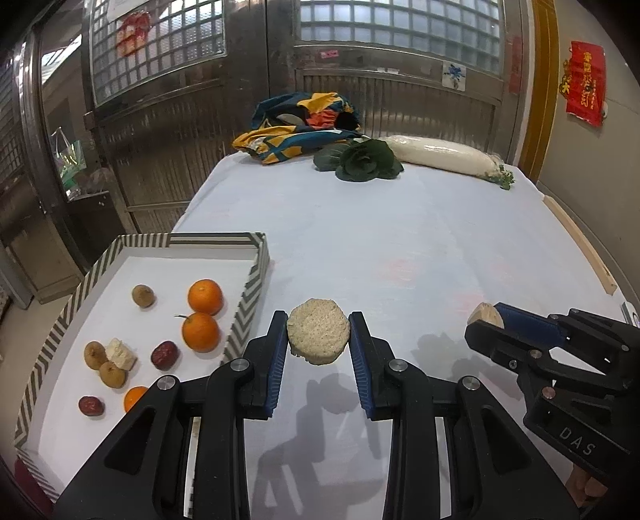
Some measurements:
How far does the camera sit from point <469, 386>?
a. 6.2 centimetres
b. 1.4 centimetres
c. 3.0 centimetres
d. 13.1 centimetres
a

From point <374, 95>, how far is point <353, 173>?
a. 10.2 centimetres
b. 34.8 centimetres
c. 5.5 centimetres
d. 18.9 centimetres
b

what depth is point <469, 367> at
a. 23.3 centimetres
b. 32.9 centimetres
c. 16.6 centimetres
c

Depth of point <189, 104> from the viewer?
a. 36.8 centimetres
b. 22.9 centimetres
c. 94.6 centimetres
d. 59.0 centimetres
d

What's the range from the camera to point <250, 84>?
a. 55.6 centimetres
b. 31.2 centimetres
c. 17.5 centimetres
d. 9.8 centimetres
a

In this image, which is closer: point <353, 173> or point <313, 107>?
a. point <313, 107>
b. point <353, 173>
b

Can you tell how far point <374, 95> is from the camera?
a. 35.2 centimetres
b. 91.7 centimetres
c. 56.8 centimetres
c

